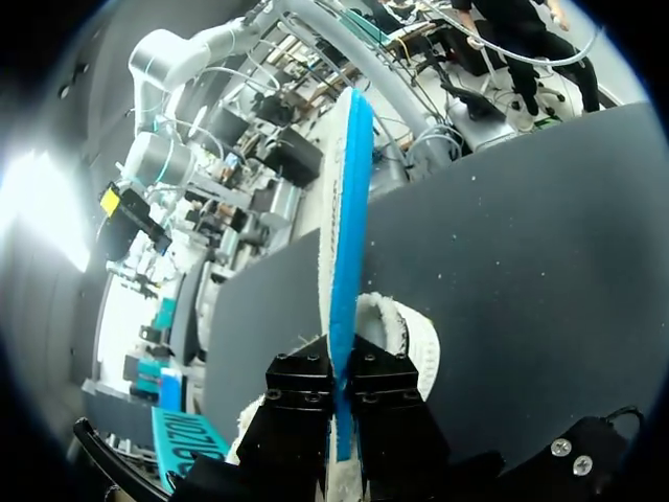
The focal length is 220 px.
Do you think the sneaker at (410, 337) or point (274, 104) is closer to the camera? The sneaker at (410, 337) is nearer the lens.
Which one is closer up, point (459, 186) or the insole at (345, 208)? The insole at (345, 208) sits closer.
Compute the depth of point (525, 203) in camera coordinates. Somewhere near 0.130 meters.
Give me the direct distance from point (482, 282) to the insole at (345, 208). The distance is about 0.130 meters.
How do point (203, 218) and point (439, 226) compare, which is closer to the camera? Point (439, 226), by the look of it.
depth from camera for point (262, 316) About 0.342 meters.
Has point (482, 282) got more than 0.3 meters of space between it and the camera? No.
